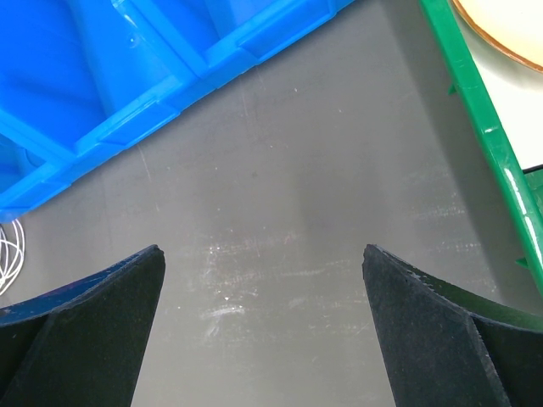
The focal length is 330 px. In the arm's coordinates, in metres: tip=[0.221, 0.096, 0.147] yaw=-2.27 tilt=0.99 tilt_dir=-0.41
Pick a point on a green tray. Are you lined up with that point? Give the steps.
Green tray: pixel (521, 188)
Going straight down, the gripper lands at: (329, 240)
Error right in the image ≈ 0.118 m
Error up in the image ≈ 0.032 m
Image right, in the arm's axes = (cos(yaw), sin(yaw)) = (cos(-2.27), sin(-2.27)) = (-0.644, -0.765)
Image up, in the arm's axes = (-sin(yaw), cos(yaw)) = (0.765, -0.644)
Move = error right × image right + error up × image up = 0.118 × (-0.644, -0.765) + 0.032 × (0.765, -0.644) = (-0.052, -0.111) m
New position = tip + move = (0.221, 0.096) + (-0.052, -0.111) = (0.169, -0.015) m
Distance to move = √((-0.052)² + (-0.111)²) = 0.123 m
Lined up (within 0.02 m)? 0.123 ≥ 0.02, so no
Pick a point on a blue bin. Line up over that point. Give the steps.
Blue bin: pixel (97, 72)
Going straight down, the gripper lands at: (329, 240)
Error right in the image ≈ -0.254 m
Error up in the image ≈ 0.179 m
Image right, in the arm's axes = (cos(yaw), sin(yaw)) = (cos(-2.27), sin(-2.27)) = (-0.644, -0.765)
Image up, in the arm's axes = (-sin(yaw), cos(yaw)) = (0.765, -0.644)
Move = error right × image right + error up × image up = -0.254 × (-0.644, -0.765) + 0.179 × (0.765, -0.644) = (0.301, 0.079) m
New position = tip + move = (0.221, 0.096) + (0.301, 0.079) = (0.522, 0.175) m
Distance to move = √(0.301² + 0.079²) = 0.311 m
Lined up before moving (within 0.02 m)? 0.311 ≥ 0.02, so no
